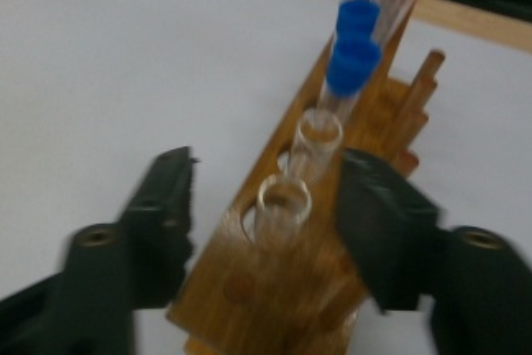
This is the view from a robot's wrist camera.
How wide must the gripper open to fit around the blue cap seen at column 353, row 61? 1.5 centimetres
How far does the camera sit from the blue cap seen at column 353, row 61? 12.8 centimetres
